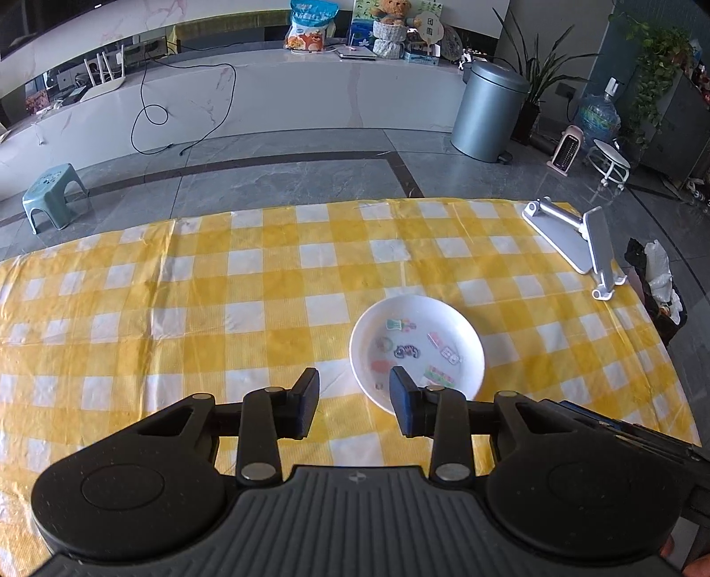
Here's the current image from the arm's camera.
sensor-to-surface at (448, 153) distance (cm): 122.9
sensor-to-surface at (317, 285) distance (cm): 26.5
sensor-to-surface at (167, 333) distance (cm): 22.2
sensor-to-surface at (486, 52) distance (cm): 122.2
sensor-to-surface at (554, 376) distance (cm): 23.6
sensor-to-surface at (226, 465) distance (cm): 17.6
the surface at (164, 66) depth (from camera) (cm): 91.9
